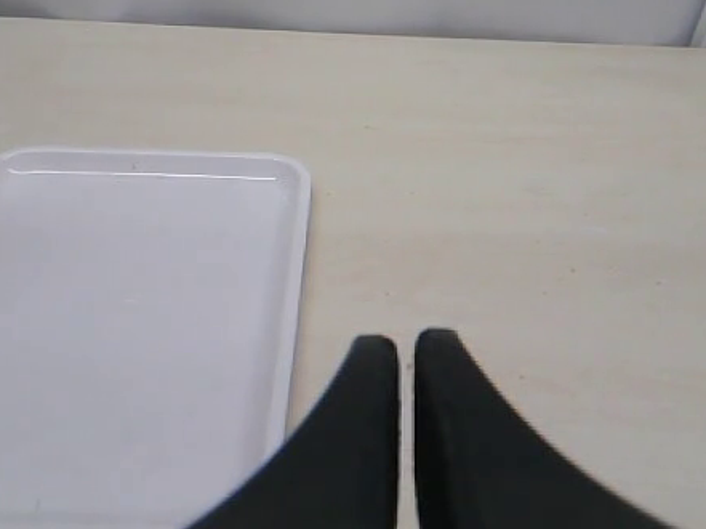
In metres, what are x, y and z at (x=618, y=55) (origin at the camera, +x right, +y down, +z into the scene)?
(0.230, -0.181, 0.669)

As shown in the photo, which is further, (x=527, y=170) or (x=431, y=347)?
(x=527, y=170)

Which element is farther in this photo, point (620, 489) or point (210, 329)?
point (210, 329)

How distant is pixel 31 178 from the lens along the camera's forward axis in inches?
19.58

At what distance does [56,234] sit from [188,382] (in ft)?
0.463

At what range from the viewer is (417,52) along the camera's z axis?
66.0 cm

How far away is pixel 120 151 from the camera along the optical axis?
19.99 inches

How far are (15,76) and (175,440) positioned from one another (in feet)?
1.249

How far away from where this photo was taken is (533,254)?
454 millimetres

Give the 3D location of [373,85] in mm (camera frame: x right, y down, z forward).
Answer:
(16, -140, 611)

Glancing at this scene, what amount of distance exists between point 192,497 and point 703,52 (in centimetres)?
58.4

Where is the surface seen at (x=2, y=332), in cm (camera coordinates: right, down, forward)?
(-17.1, 3.3, 39.7)

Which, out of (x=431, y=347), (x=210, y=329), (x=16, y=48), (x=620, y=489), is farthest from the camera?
(x=16, y=48)

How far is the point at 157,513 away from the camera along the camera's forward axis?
1.064ft

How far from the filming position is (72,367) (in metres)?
0.380

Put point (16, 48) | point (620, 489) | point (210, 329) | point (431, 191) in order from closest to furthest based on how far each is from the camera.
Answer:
point (620, 489)
point (210, 329)
point (431, 191)
point (16, 48)

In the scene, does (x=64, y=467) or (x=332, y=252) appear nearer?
(x=64, y=467)

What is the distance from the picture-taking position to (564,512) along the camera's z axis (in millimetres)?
69

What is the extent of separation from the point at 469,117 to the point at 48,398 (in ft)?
1.144

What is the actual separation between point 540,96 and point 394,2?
0.163m

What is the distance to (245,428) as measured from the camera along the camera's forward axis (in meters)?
0.356

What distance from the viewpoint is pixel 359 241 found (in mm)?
458

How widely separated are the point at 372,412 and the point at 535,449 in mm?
19
